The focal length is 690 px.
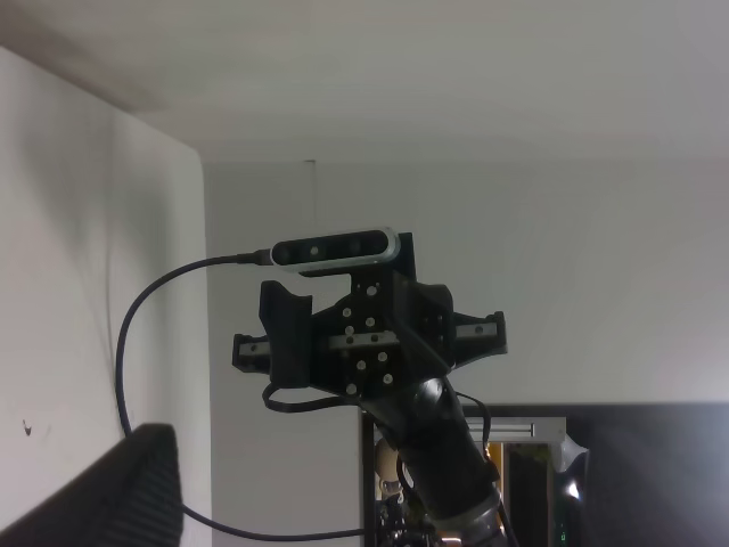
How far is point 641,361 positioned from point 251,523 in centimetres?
54.0

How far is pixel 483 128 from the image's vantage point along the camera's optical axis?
2.495 ft

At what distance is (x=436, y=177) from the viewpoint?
2.986 ft

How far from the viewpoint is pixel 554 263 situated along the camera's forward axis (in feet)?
2.98

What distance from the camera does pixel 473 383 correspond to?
0.90 metres

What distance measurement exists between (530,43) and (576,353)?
0.48 meters

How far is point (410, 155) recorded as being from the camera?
0.87 metres

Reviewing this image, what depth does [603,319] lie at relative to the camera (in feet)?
2.96

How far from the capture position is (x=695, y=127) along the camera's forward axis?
30.77 inches

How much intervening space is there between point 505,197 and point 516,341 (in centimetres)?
18.8

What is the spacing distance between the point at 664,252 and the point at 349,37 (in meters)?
0.57

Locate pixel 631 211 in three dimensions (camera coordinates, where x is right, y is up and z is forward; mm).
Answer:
(348, 76, 905)

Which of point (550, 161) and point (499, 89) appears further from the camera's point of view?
point (550, 161)

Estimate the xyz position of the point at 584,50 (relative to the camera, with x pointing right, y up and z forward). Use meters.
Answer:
(0.178, 0.176, 0.562)

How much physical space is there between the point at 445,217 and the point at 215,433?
0.41 meters

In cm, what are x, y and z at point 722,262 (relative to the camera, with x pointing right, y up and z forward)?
(46.3, 1.0, 90.1)

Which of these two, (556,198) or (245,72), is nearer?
(245,72)

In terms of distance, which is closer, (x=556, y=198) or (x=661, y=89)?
(x=661, y=89)

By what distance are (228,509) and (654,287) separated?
0.62 metres

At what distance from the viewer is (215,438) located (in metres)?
0.89

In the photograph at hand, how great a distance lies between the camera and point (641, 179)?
904 mm
